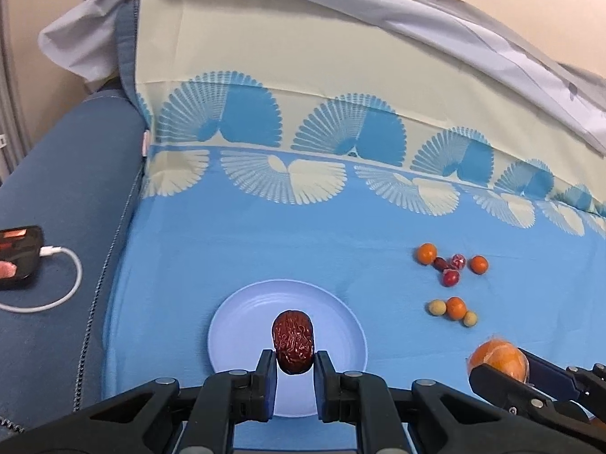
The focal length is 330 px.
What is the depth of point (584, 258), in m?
0.710
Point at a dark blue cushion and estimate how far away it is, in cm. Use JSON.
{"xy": [18, 371], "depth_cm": 20.9}
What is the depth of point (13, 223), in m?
0.281
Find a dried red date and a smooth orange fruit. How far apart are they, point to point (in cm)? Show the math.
Dried red date: pixel (292, 330), depth ≈ 15.7 cm
Smooth orange fruit: pixel (427, 251), depth ≈ 57.4 cm
Gap in the image plane ≈ 24.9 cm
Depth gap = 57.4 − 15.7 = 41.7 cm
Straight-line distance = √(gap in the image plane² + depth gap²) = √(24.9² + 41.7²) = 48.6 cm
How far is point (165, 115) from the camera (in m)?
0.590
